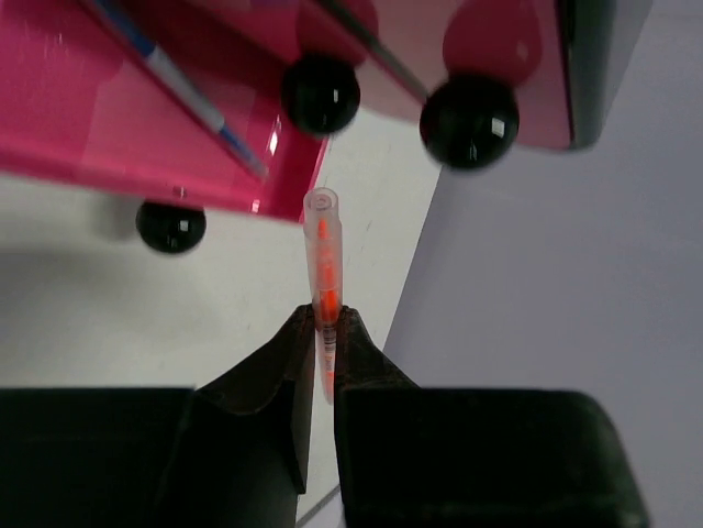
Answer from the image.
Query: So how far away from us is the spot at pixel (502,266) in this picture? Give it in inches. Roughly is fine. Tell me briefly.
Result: That's 24 inches.
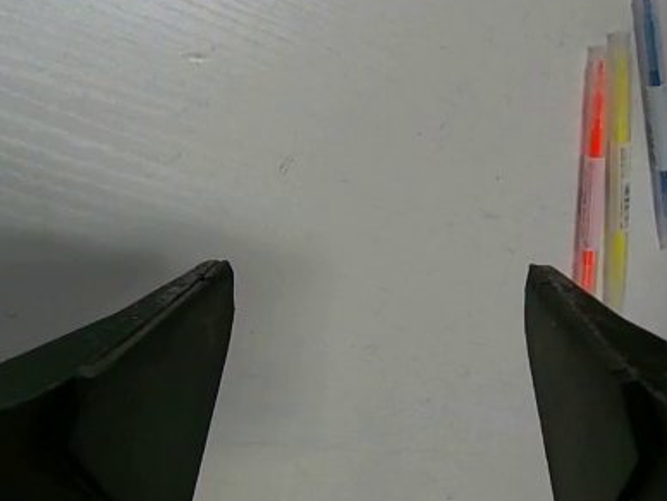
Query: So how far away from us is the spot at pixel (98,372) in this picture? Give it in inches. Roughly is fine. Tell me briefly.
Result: That's 4 inches.
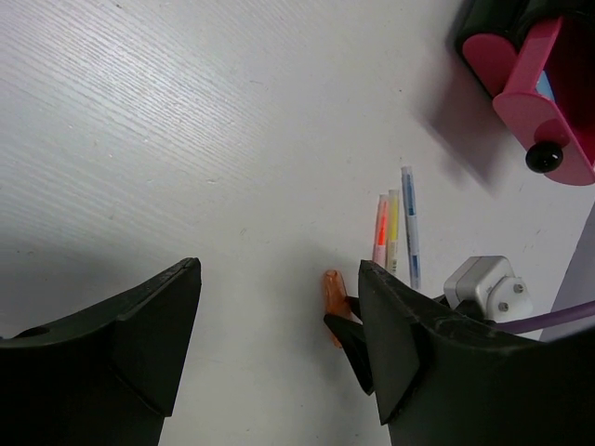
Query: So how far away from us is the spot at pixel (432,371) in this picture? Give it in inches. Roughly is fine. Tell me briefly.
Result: That's 3 inches.
